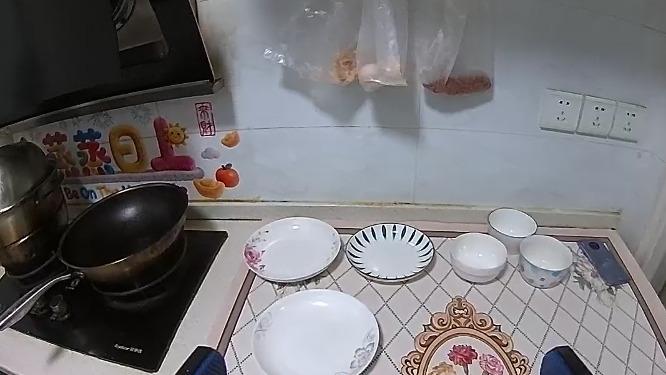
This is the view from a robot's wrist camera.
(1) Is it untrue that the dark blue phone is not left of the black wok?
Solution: no
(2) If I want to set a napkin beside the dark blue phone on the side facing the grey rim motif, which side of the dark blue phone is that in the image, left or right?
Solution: left
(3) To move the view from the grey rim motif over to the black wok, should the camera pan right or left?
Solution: left
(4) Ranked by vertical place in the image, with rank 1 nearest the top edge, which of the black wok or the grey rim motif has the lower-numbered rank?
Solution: the black wok
